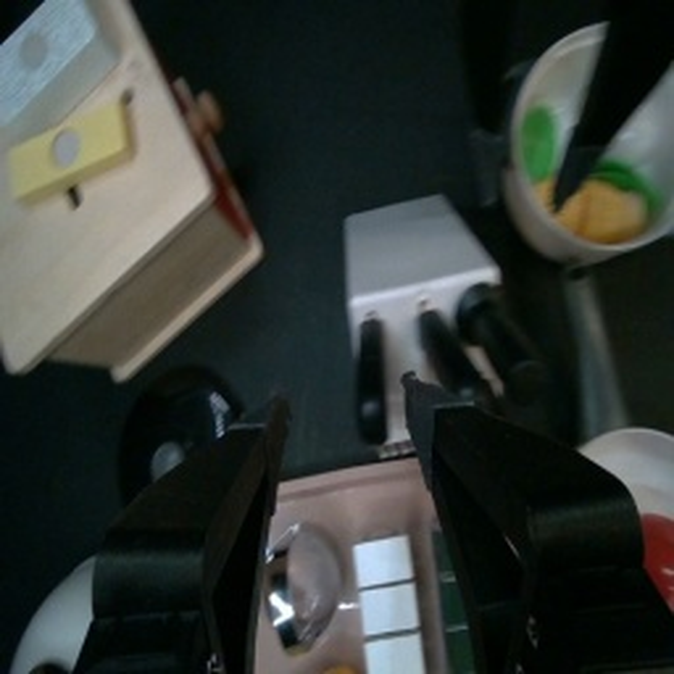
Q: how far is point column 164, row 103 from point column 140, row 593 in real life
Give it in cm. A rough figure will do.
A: Approx. 21 centimetres.
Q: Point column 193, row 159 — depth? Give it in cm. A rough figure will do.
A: Approx. 22 centimetres.
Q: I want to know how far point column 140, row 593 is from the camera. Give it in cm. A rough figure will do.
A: Approx. 7 centimetres.
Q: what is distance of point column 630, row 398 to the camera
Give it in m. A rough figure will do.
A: Approx. 0.29 metres.
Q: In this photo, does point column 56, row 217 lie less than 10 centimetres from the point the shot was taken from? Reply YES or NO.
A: NO.
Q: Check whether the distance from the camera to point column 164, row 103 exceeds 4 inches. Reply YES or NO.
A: YES.
